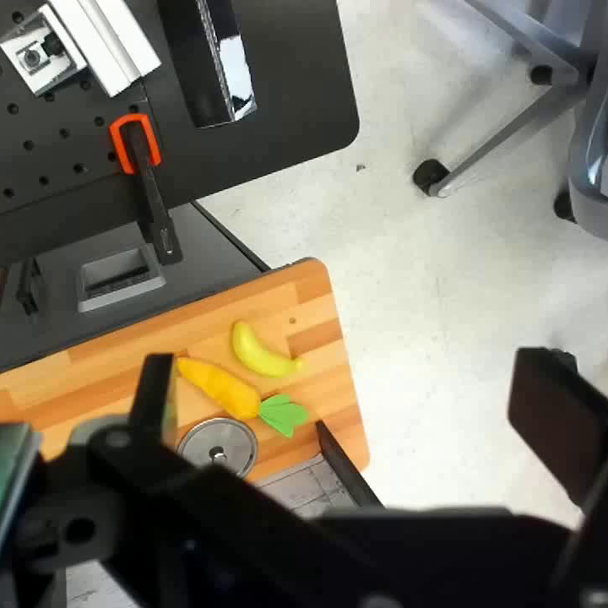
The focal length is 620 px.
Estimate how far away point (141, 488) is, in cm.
9.7
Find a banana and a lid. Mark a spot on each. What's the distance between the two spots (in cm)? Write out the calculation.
Banana: at (269, 364), depth ≈ 68.1 cm
Lid: at (220, 440), depth ≈ 70.4 cm
Offset in the image plane ≈ 10.4 cm
Depth offset = 70.4 - 68.1 = 2.3 cm
Total distance = √(offset in the image plane² + depth offset²) = √(10.4² + 2.3²) = 10.7 cm
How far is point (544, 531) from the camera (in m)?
0.092
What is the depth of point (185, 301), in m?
0.677
